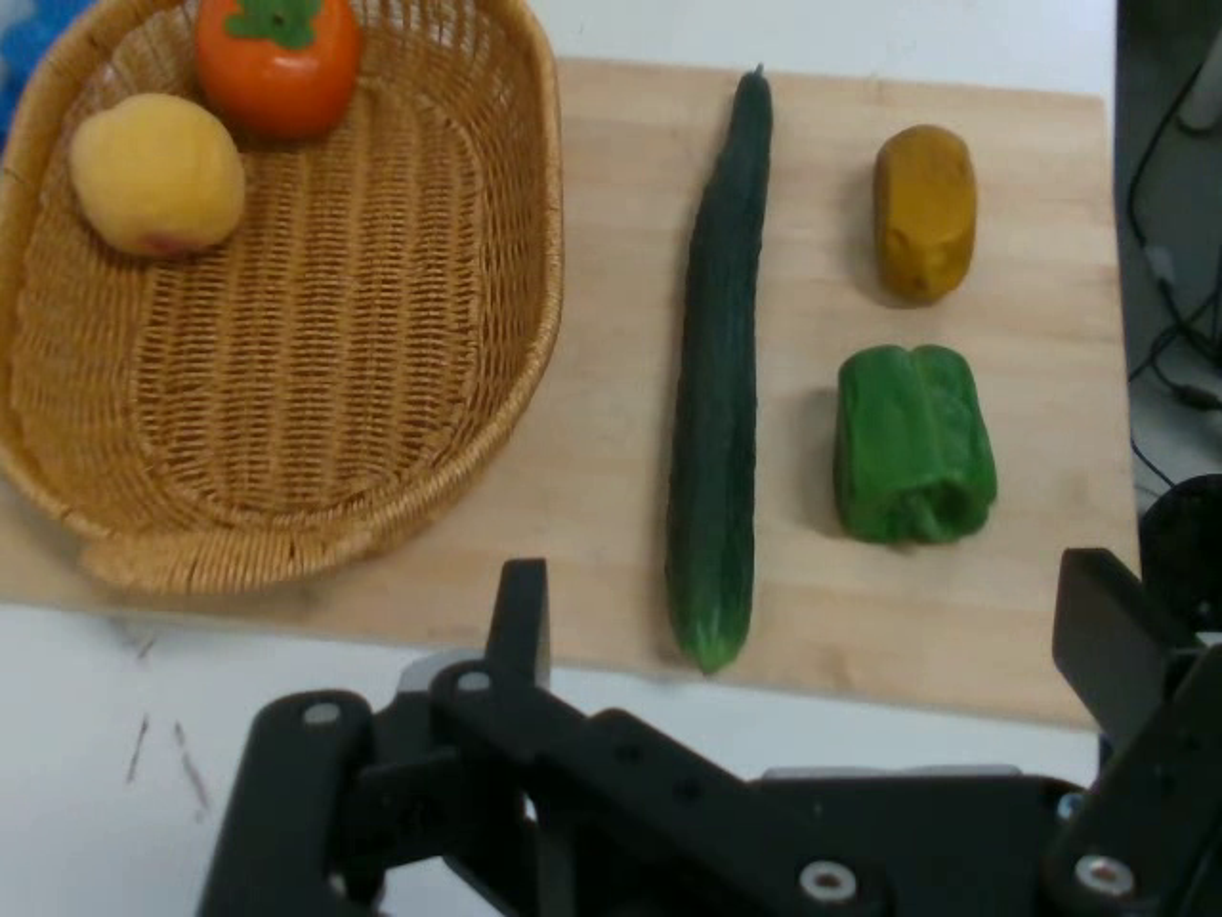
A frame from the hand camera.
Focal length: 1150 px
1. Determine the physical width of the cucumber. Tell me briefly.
1.4 in, roughly.
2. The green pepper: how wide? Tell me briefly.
Looks like 2.5 in.
